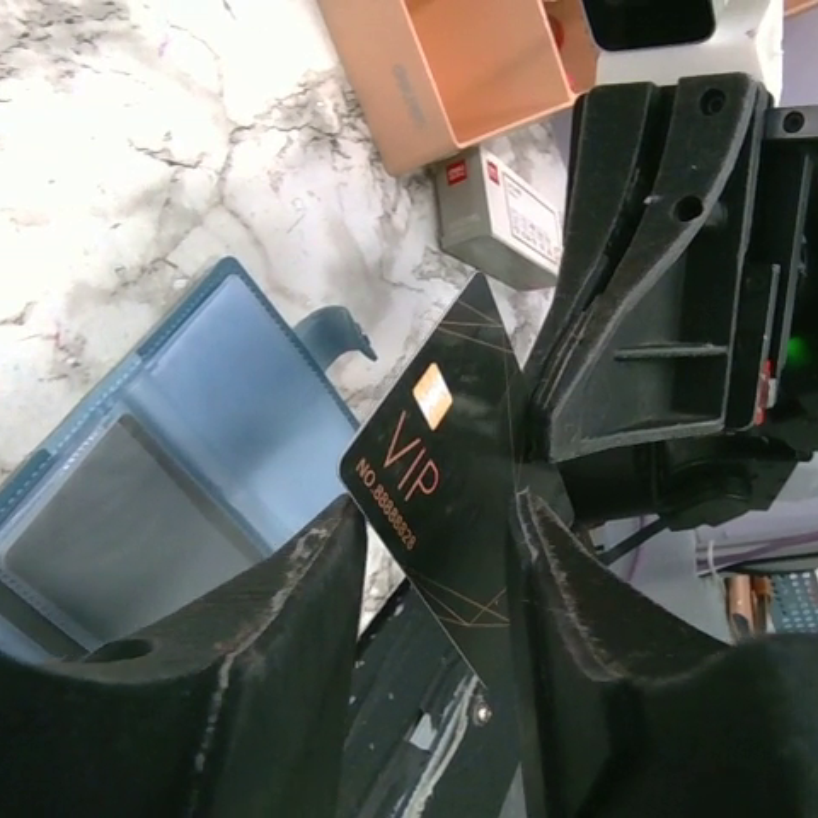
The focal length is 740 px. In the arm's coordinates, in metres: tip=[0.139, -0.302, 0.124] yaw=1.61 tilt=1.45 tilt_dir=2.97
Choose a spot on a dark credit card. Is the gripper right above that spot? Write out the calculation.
Dark credit card: pixel (428, 459)
Going straight down, the gripper lands at: (438, 510)
Error right in the image ≈ -0.011 m
Error up in the image ≈ 0.006 m
Image right, in the arm's axes = (cos(yaw), sin(yaw)) = (cos(1.61), sin(1.61)) = (-0.039, 0.999)
Image up, in the arm's axes = (-sin(yaw), cos(yaw)) = (-0.999, -0.039)
Move = error right × image right + error up × image up = -0.011 × (-0.039, 0.999) + 0.006 × (-0.999, -0.039) = (-0.006, -0.011) m
New position = tip + move = (0.139, -0.302) + (-0.006, -0.011) = (0.133, -0.313) m
Length of the move = √((-0.006)² + (-0.011)²) = 0.013 m
Lined up (within 0.02 m)? 0.013 < 0.02, so yes
